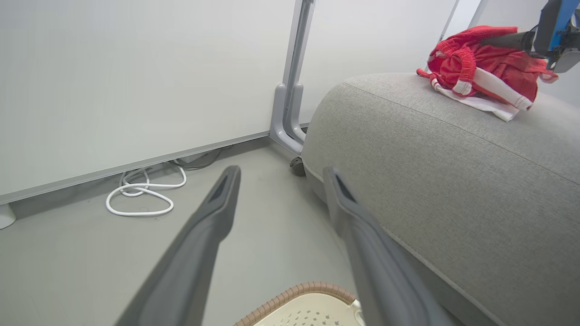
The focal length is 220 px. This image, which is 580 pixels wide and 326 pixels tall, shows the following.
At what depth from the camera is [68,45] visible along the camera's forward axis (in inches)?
13.54

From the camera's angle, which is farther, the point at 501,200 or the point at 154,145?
the point at 154,145

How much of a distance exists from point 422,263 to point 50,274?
0.648 meters

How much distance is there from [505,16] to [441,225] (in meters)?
1.368

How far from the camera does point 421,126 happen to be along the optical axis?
34.3 centimetres

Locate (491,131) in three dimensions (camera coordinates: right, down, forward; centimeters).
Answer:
(28.2, -3.3, 30.0)

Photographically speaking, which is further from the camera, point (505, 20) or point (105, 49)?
point (505, 20)

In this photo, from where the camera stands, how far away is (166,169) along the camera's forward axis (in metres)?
0.628

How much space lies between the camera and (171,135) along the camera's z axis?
1.788 feet

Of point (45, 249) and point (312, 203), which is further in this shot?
point (312, 203)

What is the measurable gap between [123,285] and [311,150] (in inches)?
17.47

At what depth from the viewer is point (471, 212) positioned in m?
0.299

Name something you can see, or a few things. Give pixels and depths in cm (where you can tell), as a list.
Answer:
- white cable (140, 194)
- grey seat (431, 172): 33.0 cm

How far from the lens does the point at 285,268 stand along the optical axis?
452 millimetres

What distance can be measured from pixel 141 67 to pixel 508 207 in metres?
0.640

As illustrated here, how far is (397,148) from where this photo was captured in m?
0.364

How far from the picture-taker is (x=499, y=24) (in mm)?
1070

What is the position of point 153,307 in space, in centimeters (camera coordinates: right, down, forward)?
(-3.2, 3.6, 5.0)
